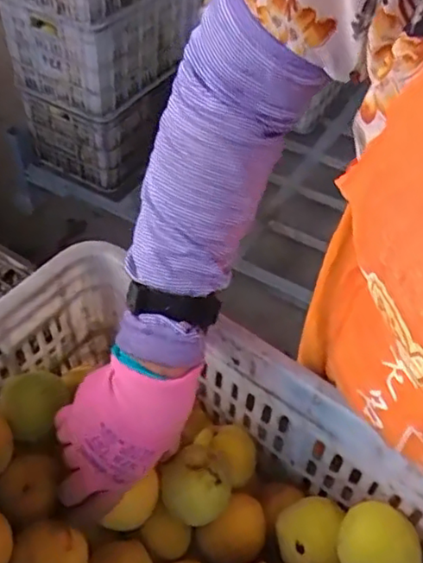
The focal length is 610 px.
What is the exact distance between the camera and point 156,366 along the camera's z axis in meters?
0.443

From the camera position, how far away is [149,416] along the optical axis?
456mm

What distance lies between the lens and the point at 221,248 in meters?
0.429

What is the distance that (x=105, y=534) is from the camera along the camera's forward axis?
0.512 metres

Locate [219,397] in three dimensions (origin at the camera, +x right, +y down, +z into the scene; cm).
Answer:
(0.7, 10.8, 58.3)

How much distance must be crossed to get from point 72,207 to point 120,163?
0.983 feet

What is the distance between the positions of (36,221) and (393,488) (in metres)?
1.751

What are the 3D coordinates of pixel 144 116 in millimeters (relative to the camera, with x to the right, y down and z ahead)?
(-203, -502, 1821)

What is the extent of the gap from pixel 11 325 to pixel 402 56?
1.326 ft

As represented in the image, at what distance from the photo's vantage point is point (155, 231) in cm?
42.6

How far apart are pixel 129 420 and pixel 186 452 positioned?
0.303ft

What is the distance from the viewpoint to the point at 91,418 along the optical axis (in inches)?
18.20

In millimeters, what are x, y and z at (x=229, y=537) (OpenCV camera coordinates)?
(15, 222, 549)

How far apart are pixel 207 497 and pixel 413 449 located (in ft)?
0.594

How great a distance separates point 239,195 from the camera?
1.364 ft

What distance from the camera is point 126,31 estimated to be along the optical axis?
1.569 metres

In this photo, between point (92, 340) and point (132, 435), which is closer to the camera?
point (132, 435)

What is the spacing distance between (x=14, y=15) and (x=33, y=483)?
4.623 ft

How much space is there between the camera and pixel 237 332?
518mm

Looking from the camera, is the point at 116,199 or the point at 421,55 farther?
the point at 116,199

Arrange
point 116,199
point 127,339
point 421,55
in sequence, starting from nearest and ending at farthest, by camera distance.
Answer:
point 421,55 < point 127,339 < point 116,199

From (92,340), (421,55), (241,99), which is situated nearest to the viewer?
(421,55)

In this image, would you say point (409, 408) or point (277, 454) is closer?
point (409, 408)
